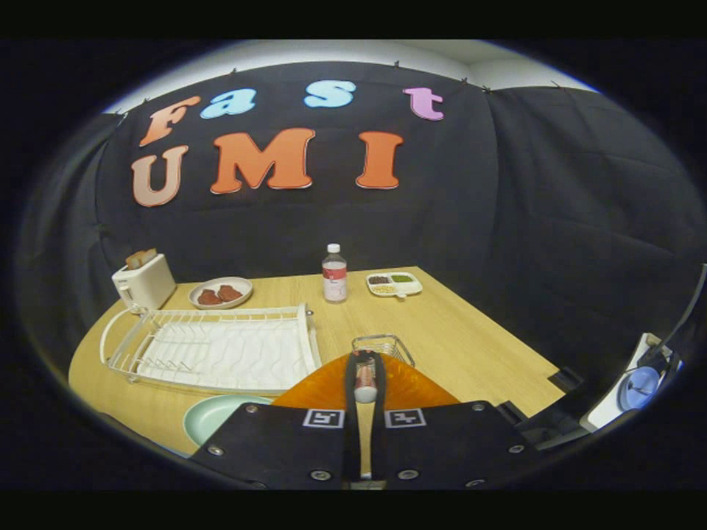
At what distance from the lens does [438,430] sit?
53 millimetres

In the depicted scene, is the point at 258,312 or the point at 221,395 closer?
the point at 221,395

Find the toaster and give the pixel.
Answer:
(143, 283)

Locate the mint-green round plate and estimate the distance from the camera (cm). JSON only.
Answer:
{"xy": [216, 415], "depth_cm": 24.6}

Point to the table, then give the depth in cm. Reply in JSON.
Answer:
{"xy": [470, 338], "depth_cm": 47.7}

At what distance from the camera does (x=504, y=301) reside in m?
0.908

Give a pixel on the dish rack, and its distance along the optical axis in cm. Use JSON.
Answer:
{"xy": [216, 346], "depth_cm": 42.5}

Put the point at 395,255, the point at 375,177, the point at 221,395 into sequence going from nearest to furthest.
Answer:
1. the point at 221,395
2. the point at 375,177
3. the point at 395,255

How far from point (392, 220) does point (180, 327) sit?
0.786m

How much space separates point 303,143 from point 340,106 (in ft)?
0.682

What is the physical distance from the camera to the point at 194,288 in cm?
63.7

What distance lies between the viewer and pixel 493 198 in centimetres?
86.5

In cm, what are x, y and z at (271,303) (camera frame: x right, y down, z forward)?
(-23.0, 12.2, 63.8)

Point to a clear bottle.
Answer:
(334, 274)

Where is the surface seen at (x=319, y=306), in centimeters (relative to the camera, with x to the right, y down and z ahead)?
(-9.2, 12.7, 63.3)

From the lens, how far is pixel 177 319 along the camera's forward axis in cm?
50.3

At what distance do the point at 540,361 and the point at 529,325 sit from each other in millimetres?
536

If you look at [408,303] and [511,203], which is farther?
[511,203]

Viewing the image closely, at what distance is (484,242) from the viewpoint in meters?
0.944

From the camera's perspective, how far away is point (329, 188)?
772 millimetres

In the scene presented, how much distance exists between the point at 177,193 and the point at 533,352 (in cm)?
117.6

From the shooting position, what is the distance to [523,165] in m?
0.697
